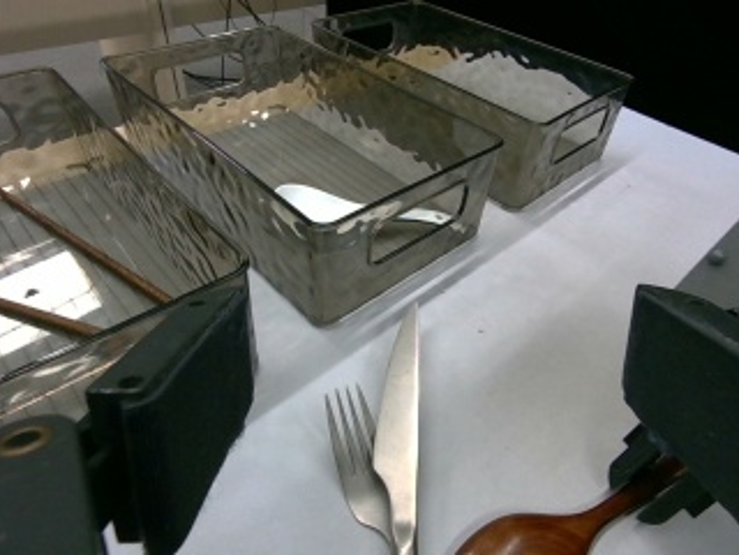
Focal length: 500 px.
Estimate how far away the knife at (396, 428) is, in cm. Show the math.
Physical span: about 1.9 cm
Opposite edges: (377, 428), (417, 429)
Span in the image = sqrt((417 - 377)^2 + (429 - 428)^2) = 40 px
Distance = focal length * physical span / span in the image = 500 * 1.9 / 40 = 23.8 cm
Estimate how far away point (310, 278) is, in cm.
27.0
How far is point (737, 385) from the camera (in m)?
0.070
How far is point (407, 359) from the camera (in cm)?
26.0
